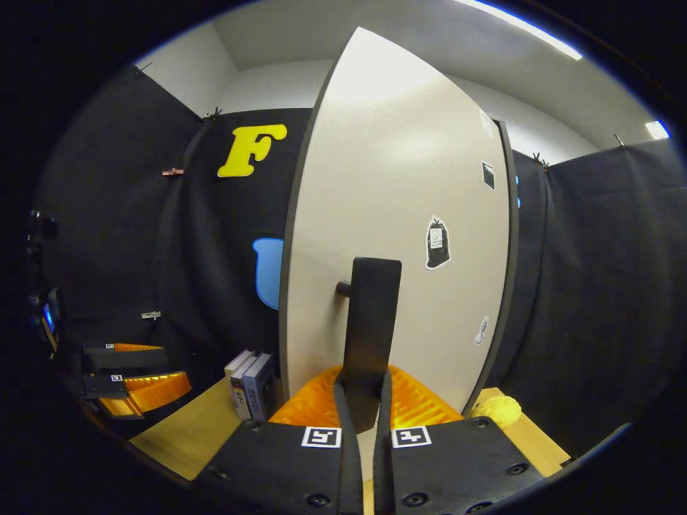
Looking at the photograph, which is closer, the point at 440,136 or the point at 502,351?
the point at 440,136

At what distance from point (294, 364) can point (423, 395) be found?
0.263 ft

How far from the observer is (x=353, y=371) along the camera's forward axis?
0.369 feet

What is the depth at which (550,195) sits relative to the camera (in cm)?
83.2

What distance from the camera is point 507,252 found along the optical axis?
296 millimetres

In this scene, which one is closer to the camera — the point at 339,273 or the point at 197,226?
the point at 339,273

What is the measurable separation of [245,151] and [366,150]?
2.870 ft

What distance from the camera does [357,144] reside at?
0.506 feet

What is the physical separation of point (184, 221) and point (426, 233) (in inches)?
37.13

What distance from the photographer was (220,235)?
0.771 m

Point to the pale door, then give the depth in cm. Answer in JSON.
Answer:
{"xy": [398, 214], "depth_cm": 17.3}

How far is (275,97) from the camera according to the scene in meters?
0.865

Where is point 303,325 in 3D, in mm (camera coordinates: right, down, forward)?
(-25, 47, 132)

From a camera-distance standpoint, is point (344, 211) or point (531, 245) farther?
point (531, 245)

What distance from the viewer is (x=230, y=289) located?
2.469 ft

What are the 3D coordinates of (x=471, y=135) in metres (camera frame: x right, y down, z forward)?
(0.172, -0.196, 0.240)

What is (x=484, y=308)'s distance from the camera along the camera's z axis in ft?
0.866

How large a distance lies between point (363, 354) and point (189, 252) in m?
0.904

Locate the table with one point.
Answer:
(191, 436)
